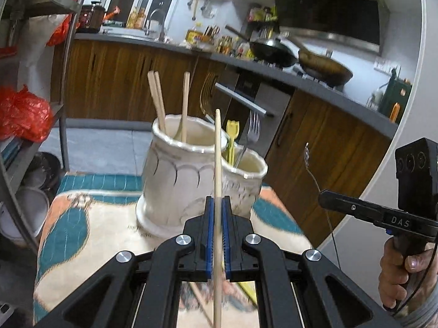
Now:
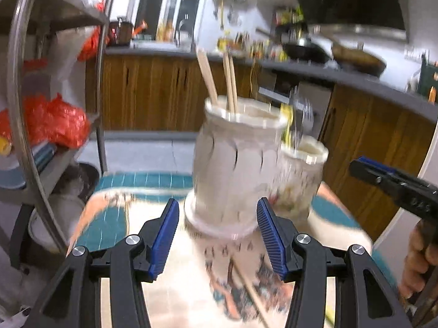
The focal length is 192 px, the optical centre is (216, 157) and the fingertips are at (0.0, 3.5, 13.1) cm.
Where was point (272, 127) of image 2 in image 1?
[209, 150]
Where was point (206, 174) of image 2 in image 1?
[153, 185]
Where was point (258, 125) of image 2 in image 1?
[195, 150]
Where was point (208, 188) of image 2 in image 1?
[154, 197]
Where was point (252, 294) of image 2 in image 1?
[194, 288]
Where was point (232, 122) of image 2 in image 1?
[173, 146]
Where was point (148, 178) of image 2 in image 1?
[105, 179]
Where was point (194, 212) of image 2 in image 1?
[144, 214]
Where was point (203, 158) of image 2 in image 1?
[150, 169]
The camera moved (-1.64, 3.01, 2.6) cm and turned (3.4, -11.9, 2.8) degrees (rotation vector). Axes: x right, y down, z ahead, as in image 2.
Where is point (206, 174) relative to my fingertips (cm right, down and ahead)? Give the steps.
Same point in image 1: (153, 185)
Lens distortion: too large to triangulate
Depth ~ 18.0 cm
Right of the camera = (x - centre x) * depth / focal length = (206 - 216) * 18.0 / 192 = -0.9 cm
Down from the camera = (y - centre y) * depth / focal length = (174 - 157) * 18.0 / 192 = 1.6 cm
From the fingertips = (right, down, depth) - fingertips = (-0.9, 1.6, 18.0) - (0.0, 3.5, 13.1) = (-0.9, -1.9, 4.9) cm
Between the fingers? no
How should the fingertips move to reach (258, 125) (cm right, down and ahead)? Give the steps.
Same point in image 1: (195, 150)
Lens distortion: small
Corrected for the turn = (195, 150) rotated by (-3.4, 11.9, -2.8) degrees = (235, 161)
Shift in y = 161 - 125 = 36 px
Pixels from centre = 161 - 157 = 4 px
Depth = (focal length * move down - pixels from centre * move ahead) / shift = (192 * 3.01 - 4 * 2.6) / 36 = (577.92 - 10.4) / 36 = 567.52 / 36 = 15.8 cm
Right of the camera ~ 3.6 cm
Down from the camera ~ -2.7 cm
From the fingertips = (right, down, depth) - fingertips = (3.6, -2.7, 15.8) - (0.0, 3.5, 13.1) = (3.6, -6.2, 2.7) cm
Between the fingers? no
